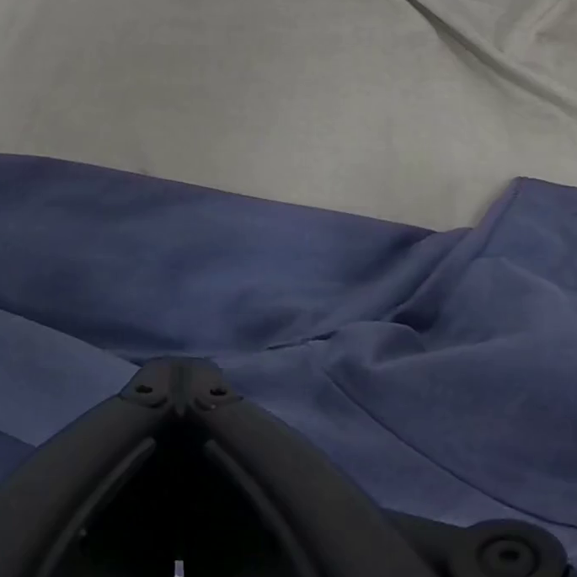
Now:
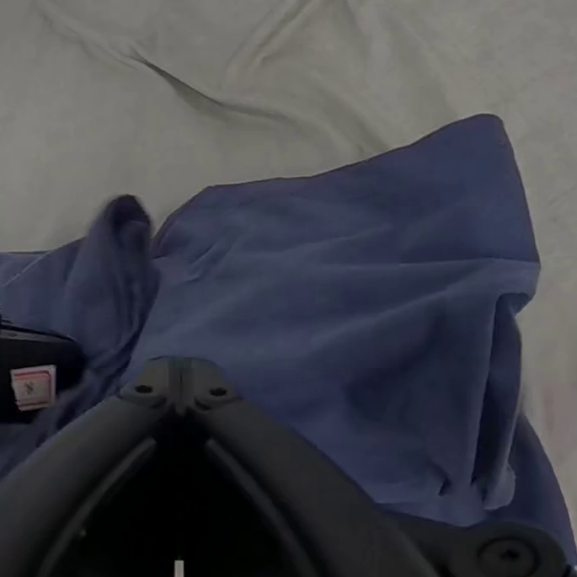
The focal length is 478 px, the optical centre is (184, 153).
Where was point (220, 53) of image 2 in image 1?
[487, 8]
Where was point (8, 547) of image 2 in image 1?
on the gripper
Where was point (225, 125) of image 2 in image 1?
[511, 100]
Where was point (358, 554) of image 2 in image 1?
on the gripper
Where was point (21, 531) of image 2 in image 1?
on the gripper
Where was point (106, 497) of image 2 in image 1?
on the gripper
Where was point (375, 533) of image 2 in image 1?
on the gripper
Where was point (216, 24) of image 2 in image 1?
out of view
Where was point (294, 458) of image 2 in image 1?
on the gripper
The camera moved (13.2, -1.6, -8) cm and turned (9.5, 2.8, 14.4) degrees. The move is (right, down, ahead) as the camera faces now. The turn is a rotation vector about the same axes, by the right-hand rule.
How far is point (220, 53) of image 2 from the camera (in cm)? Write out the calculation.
Same point in image 1: (487, 8)
Lens distortion: too large to triangulate
Depth ≈ 36.8 cm
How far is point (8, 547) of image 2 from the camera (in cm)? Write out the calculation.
Same point in image 1: it moves with the camera, so can't triangulate
Depth ≈ 4.4 cm
